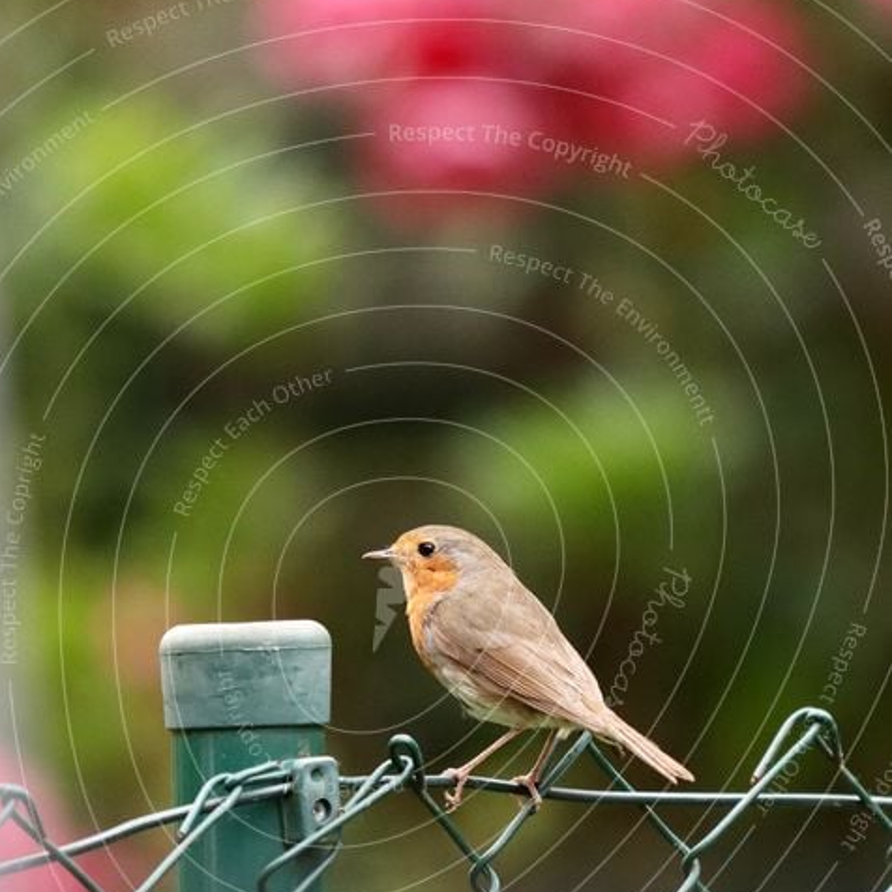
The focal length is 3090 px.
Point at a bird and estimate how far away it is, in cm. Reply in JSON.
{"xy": [501, 654], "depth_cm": 98.5}
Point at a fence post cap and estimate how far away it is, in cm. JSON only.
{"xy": [246, 675], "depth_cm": 76.6}
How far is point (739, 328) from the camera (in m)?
1.061
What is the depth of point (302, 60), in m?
1.043
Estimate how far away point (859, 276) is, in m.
1.087
